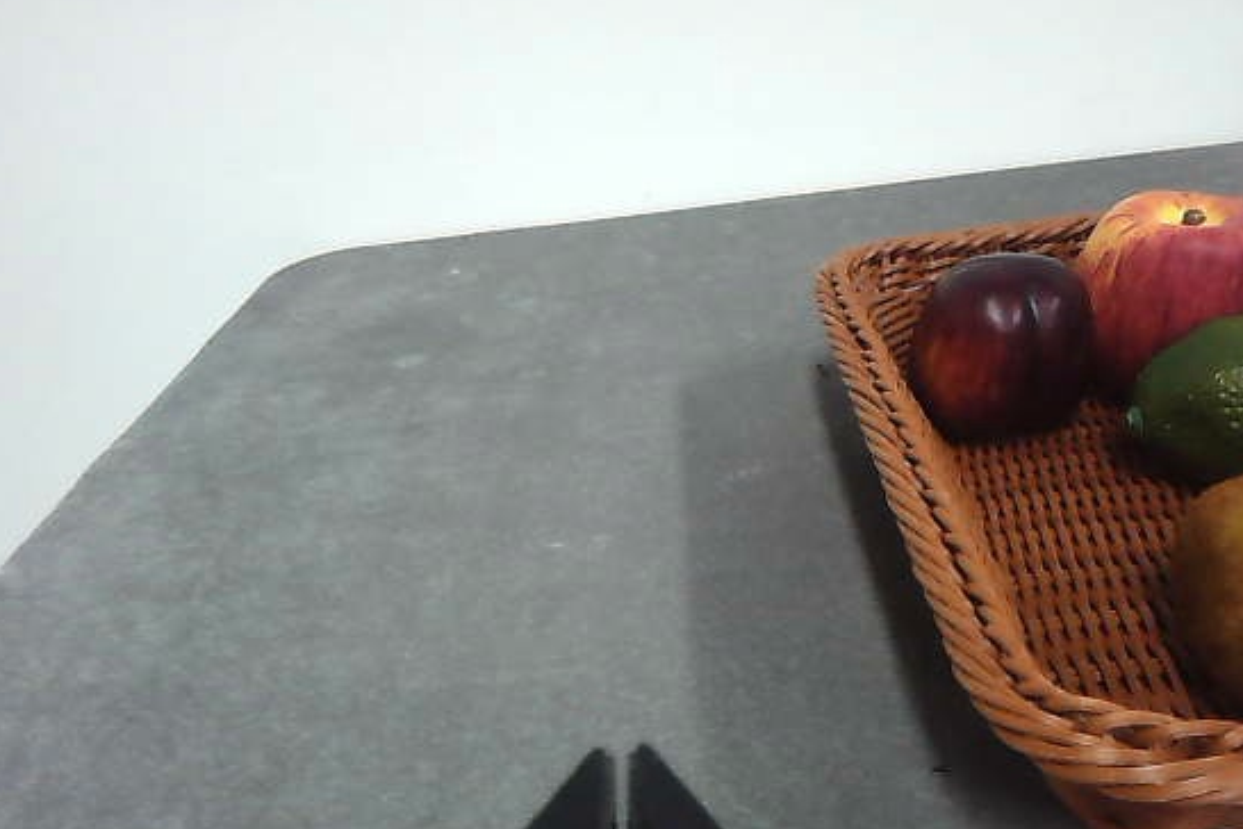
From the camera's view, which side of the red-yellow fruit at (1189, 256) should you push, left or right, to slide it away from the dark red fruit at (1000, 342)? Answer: left
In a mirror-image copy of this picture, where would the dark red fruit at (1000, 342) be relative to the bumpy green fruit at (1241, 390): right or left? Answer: right
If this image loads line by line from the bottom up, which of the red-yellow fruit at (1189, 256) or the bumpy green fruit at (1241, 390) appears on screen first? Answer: the bumpy green fruit
